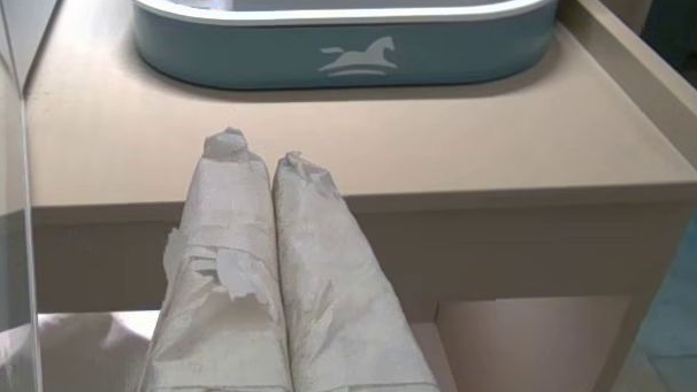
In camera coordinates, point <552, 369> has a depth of 71cm.
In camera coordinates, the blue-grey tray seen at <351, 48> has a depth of 55cm.
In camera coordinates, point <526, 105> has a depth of 57cm.
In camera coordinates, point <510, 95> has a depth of 57cm.
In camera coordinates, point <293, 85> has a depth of 56cm.
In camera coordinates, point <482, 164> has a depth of 50cm.
